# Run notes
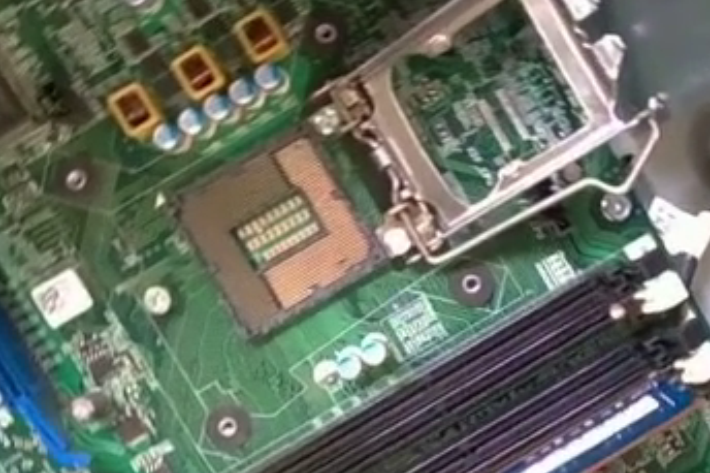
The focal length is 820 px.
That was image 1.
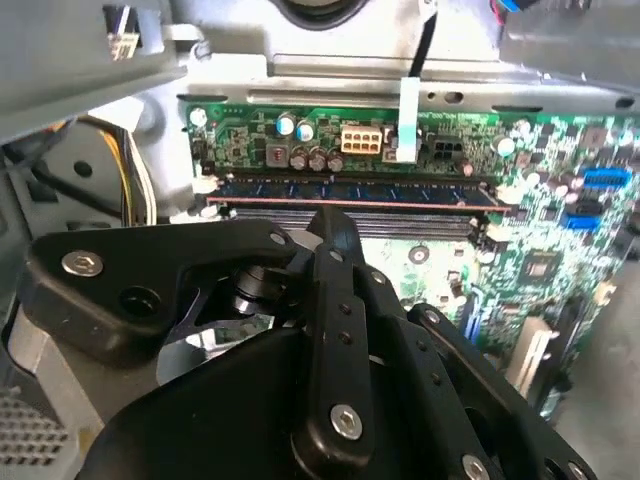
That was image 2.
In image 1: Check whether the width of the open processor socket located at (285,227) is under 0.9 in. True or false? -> False
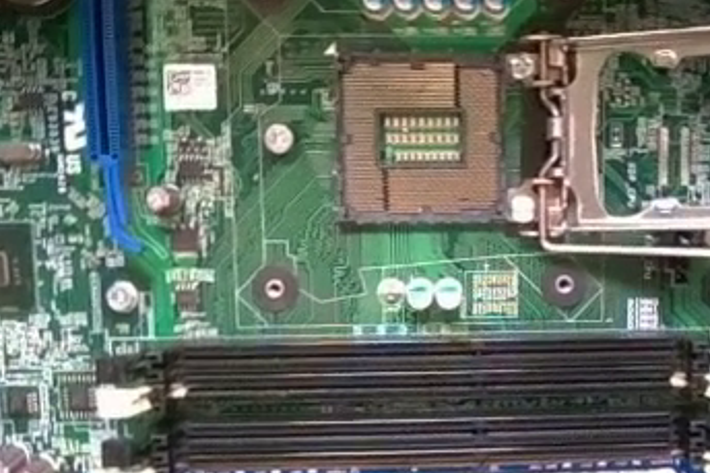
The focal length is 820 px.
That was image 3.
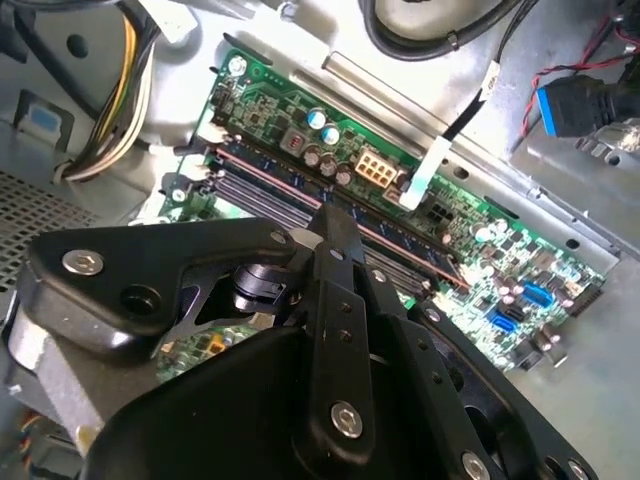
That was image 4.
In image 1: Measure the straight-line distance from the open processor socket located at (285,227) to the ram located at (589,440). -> About 3.7 in
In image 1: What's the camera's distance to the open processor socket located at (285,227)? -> About 8.4 in
